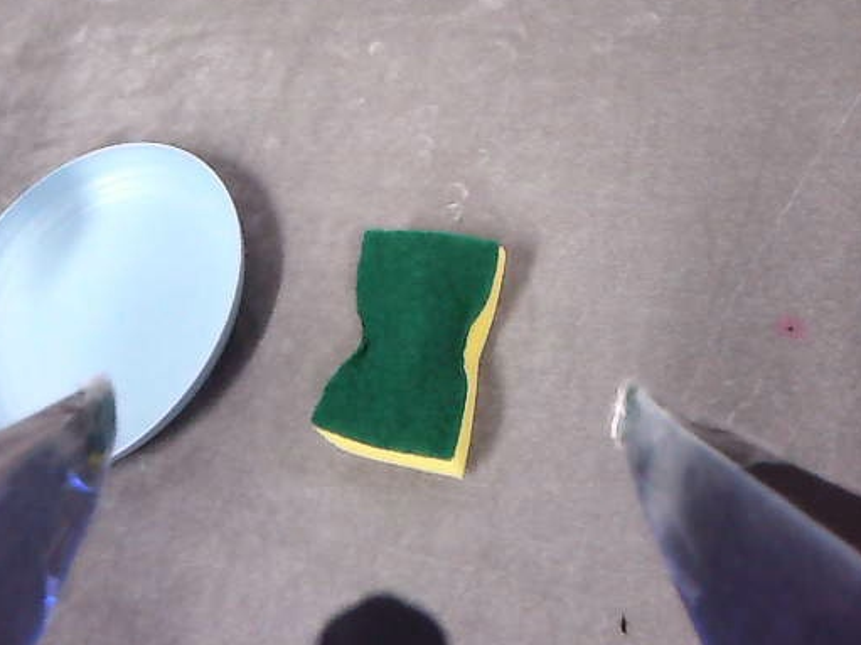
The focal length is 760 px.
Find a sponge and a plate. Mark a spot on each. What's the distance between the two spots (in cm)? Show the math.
Sponge: at (411, 349), depth ≈ 32.6 cm
Plate: at (86, 292), depth ≈ 44.7 cm
Offset in the image plane ≈ 18.5 cm
Depth offset = 44.7 - 32.6 = 12.1 cm
Distance = √(offset in the image plane² + depth offset²) = √(18.5² + 12.1²) = 22.1 cm
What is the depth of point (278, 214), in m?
0.427
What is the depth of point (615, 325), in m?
0.332
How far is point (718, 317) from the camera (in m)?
0.318
